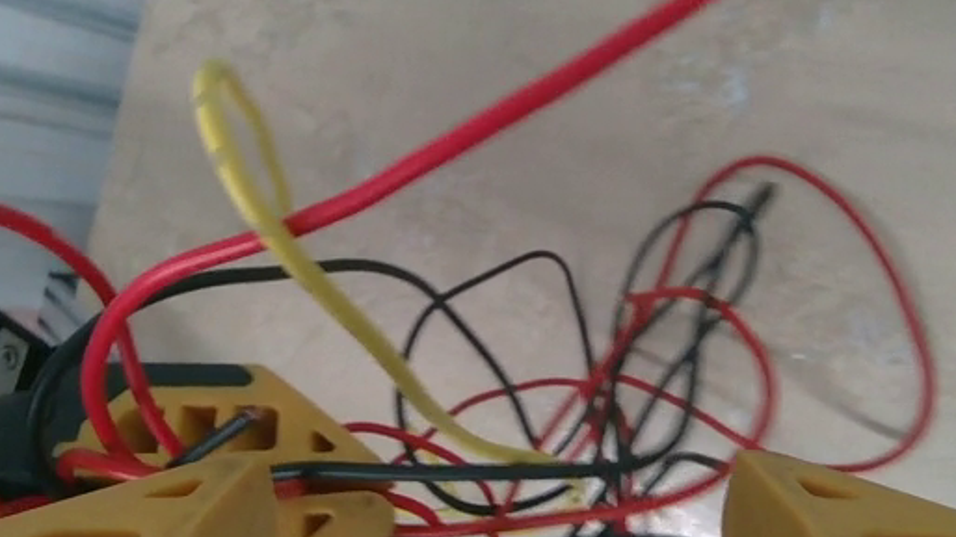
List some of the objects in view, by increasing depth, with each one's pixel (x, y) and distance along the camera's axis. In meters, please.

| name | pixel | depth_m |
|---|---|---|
| red wire | [71, 461] | 0.142 |
| red wire | [624, 339] | 0.324 |

